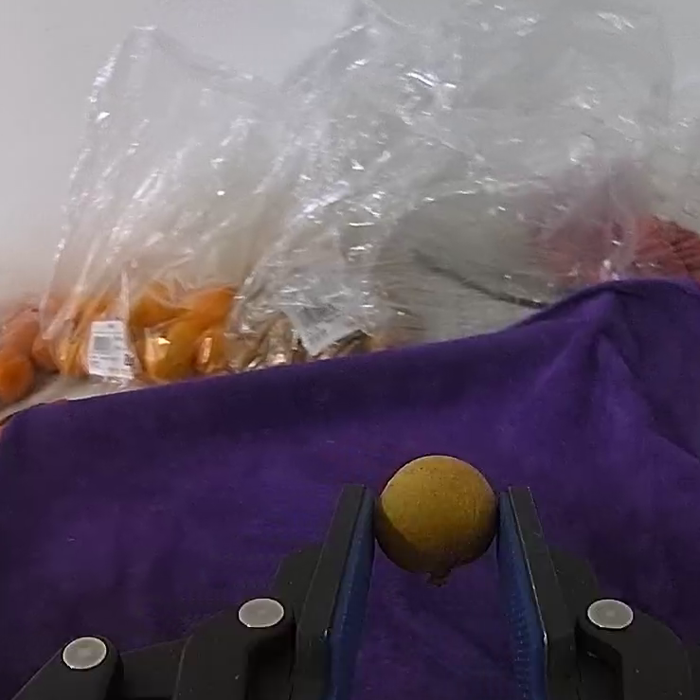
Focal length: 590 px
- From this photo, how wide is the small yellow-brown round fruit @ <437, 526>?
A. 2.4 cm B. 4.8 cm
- A. 2.4 cm
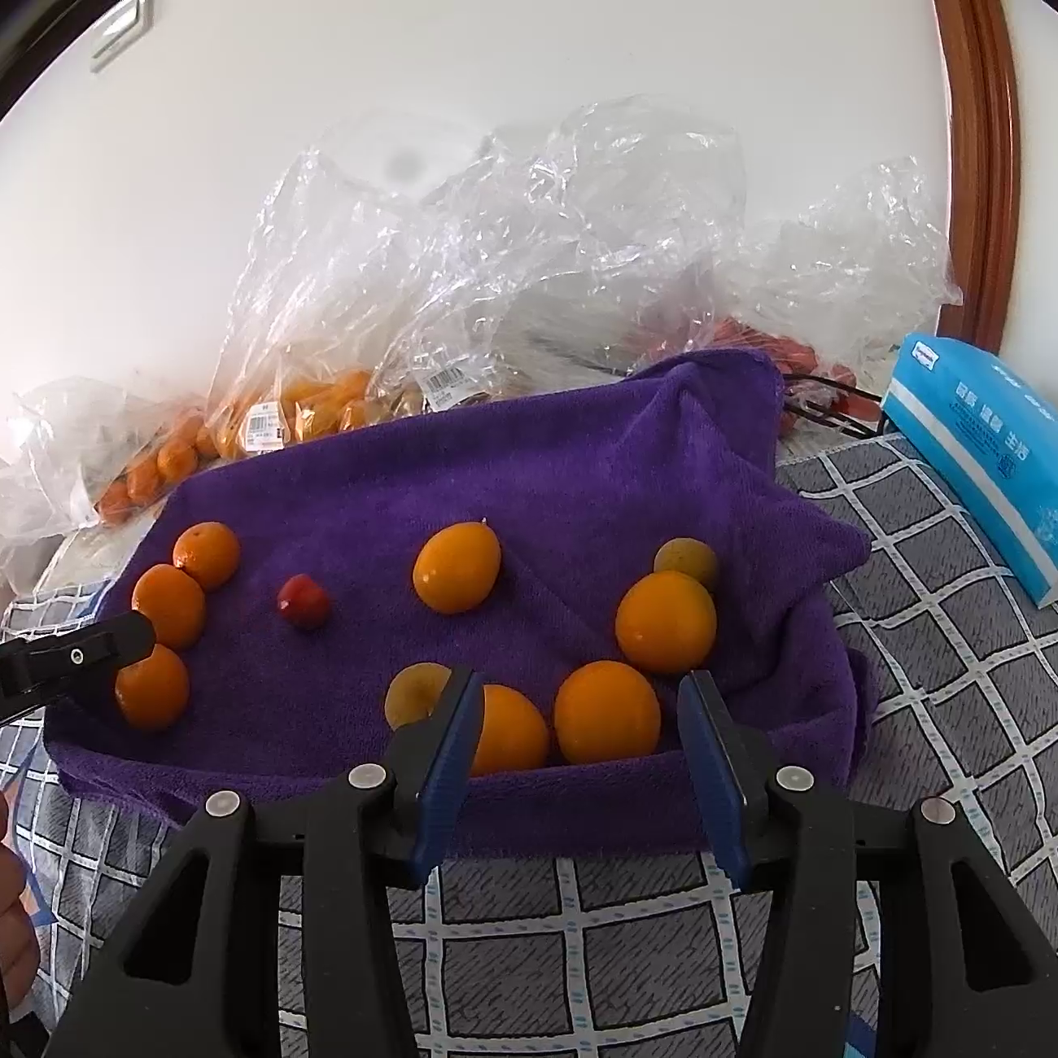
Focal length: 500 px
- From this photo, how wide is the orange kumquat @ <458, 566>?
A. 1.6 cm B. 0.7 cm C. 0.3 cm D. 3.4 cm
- D. 3.4 cm
